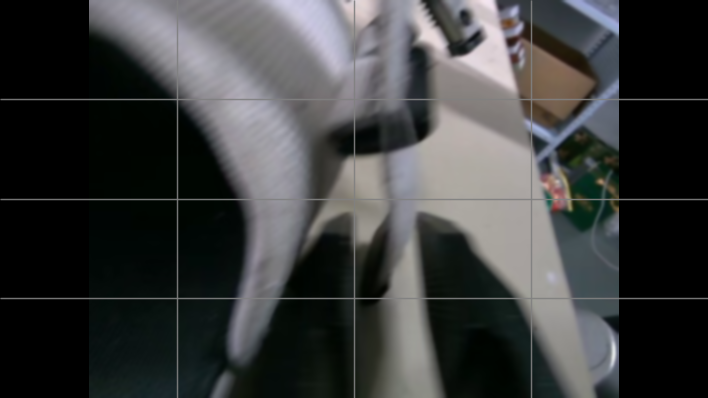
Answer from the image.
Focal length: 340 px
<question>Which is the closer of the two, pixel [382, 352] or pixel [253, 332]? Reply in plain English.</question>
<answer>It looks like pixel [253, 332] is nearer.</answer>
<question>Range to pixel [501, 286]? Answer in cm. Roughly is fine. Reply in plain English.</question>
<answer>Pixel [501, 286] sits about 7 centimeters away.</answer>
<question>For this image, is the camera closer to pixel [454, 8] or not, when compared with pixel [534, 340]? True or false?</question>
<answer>False</answer>
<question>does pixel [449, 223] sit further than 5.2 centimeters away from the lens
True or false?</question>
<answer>True</answer>
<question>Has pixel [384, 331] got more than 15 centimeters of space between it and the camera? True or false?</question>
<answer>False</answer>
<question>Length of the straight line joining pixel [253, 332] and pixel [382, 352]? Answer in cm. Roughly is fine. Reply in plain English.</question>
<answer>~5 centimeters</answer>
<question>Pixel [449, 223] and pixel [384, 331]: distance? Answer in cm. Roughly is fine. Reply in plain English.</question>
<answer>Estimated: 4 centimeters.</answer>
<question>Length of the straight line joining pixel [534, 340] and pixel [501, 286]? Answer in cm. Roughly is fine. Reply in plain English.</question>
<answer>Roughly 1 centimeter.</answer>
